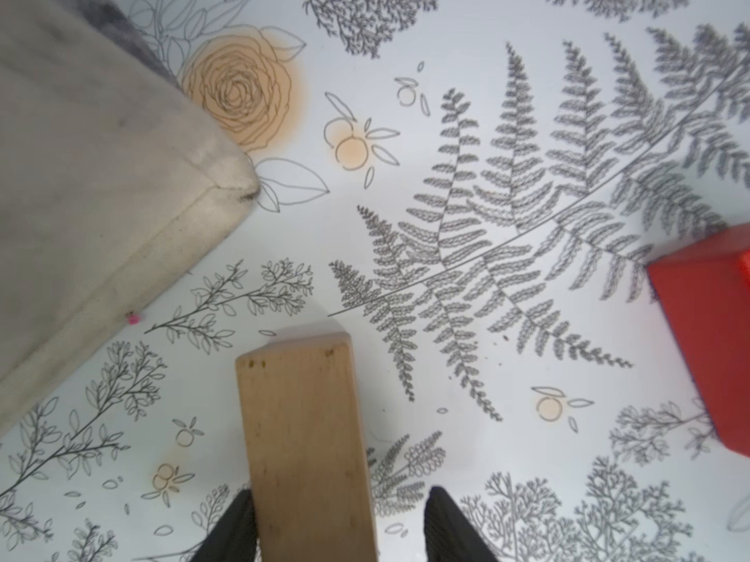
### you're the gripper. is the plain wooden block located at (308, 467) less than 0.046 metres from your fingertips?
Yes

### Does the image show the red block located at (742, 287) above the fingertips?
Yes

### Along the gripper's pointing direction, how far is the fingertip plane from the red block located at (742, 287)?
1.5 centimetres

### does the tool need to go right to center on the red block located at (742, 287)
Yes

